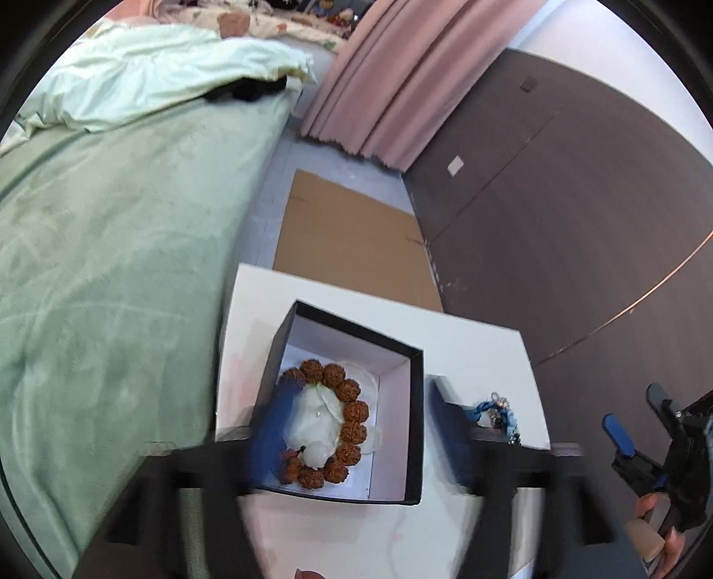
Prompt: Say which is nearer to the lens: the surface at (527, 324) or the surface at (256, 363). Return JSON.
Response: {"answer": "surface at (256, 363)"}

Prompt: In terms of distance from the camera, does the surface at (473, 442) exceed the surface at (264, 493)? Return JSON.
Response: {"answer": false}

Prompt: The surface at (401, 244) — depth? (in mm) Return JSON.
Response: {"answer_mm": 1221}

